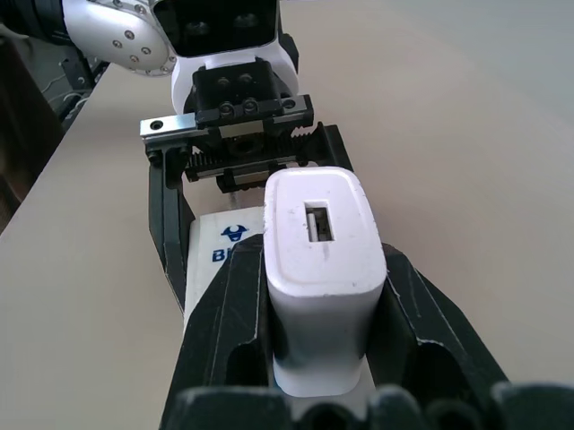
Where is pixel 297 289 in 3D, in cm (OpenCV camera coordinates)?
(0.3, 1.4, 6.5)

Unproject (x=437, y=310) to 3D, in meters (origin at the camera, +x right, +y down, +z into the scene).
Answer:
(0.028, 0.018, 0.064)

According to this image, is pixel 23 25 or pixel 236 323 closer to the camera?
pixel 236 323

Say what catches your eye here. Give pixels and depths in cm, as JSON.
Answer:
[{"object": "white charger", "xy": [323, 270], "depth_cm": 6.8}]

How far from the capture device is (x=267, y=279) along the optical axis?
68mm

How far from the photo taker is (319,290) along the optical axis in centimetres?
6.5

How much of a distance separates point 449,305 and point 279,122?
10.8 centimetres

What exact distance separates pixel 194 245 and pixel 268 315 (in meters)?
0.073

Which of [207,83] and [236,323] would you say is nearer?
[236,323]

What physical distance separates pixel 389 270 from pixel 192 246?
82 mm

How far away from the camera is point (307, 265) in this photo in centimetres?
6.8

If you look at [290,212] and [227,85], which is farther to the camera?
[227,85]

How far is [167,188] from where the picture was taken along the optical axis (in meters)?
0.142

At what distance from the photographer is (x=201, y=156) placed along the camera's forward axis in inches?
6.55

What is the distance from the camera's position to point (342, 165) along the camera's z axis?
0.146m

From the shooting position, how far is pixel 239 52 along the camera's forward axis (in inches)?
5.92

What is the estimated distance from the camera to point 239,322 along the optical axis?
0.200 feet

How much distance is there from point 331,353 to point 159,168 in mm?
107
